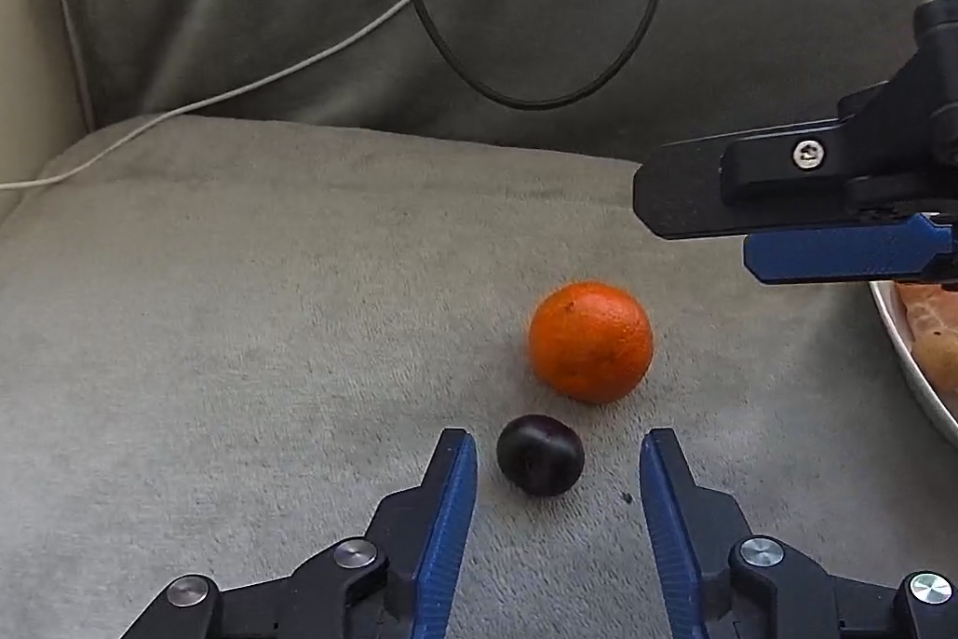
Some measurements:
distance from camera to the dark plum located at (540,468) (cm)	14.2
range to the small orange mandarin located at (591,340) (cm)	15.8
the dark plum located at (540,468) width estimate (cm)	2.4
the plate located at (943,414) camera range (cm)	16.0
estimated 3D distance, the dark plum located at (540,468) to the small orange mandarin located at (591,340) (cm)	3.8
